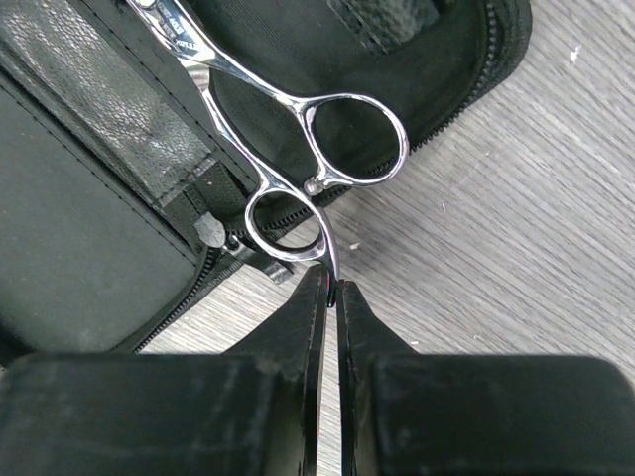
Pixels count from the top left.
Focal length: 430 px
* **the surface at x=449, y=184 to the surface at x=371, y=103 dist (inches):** 1.6
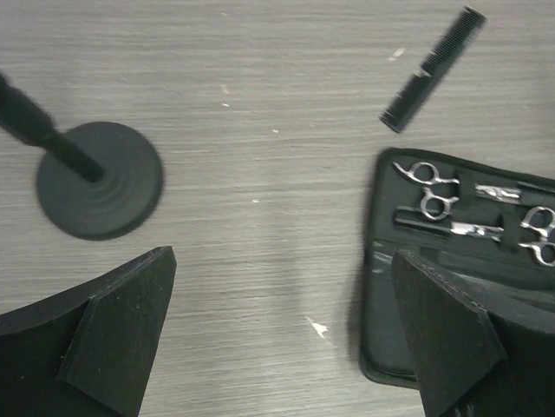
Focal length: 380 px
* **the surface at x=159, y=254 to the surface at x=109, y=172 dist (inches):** 9.1
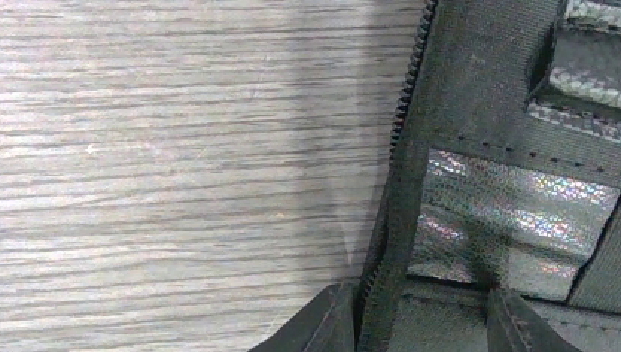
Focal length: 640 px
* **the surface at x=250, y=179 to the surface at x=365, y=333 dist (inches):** 1.7
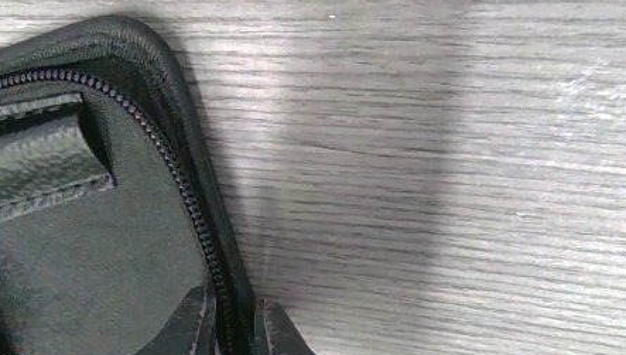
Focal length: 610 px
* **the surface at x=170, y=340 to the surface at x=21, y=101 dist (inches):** 3.0
